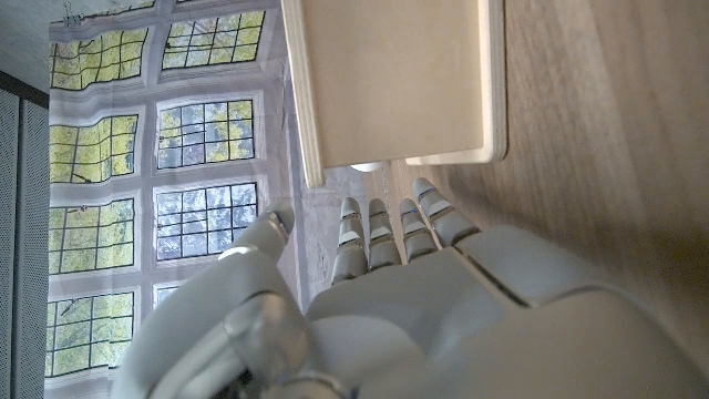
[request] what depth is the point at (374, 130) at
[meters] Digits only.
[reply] 0.137
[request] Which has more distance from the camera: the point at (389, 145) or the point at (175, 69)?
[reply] point at (175, 69)
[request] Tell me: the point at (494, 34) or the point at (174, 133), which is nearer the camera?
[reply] point at (494, 34)
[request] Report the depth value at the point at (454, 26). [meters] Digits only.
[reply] 0.134
